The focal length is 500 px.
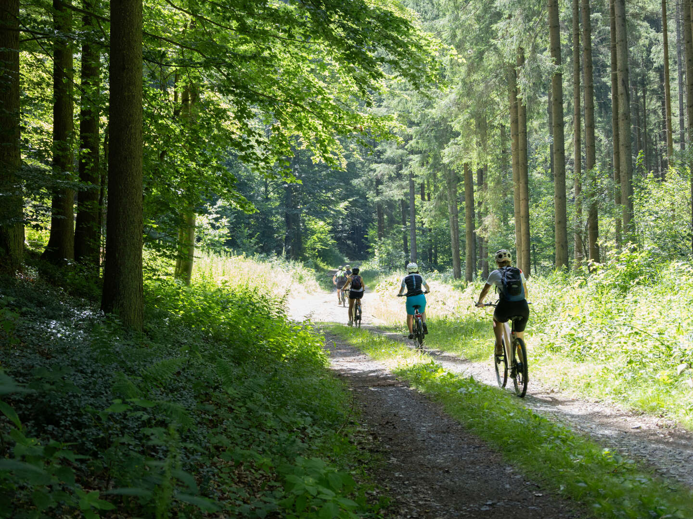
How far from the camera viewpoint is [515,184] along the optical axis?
19641 mm

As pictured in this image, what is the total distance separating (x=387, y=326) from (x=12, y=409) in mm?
16057

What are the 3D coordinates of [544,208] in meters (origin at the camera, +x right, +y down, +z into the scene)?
(11.28, -2.89, 28.72)

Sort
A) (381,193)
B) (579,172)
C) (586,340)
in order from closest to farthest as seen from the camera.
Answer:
(586,340), (579,172), (381,193)

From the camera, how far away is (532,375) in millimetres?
9102

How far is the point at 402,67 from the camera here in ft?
27.2

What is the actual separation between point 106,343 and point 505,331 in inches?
224

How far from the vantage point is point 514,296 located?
7.55 meters

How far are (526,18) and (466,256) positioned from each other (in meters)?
13.9

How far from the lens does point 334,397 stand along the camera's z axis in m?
7.29

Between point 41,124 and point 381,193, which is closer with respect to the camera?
point 41,124

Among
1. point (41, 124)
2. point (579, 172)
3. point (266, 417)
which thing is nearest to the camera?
point (266, 417)

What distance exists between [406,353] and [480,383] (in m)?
3.47

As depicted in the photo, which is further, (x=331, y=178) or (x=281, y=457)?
(x=331, y=178)

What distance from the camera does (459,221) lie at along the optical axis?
48375mm

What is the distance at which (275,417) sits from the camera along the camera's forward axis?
18.2 ft

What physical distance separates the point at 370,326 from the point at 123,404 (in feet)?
50.8

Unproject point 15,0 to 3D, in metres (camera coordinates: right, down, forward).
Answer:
(-4.85, -3.80, 7.38)

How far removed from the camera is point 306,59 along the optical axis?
951 cm

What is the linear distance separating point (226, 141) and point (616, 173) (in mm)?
16421

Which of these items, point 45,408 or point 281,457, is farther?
point 281,457

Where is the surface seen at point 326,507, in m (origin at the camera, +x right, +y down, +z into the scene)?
(-0.13, 1.57, 3.19)

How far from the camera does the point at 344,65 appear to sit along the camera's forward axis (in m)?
8.55
